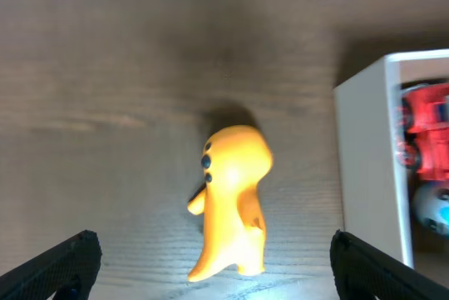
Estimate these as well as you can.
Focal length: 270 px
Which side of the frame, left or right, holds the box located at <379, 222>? Right
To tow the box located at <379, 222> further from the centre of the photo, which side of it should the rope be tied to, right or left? Right
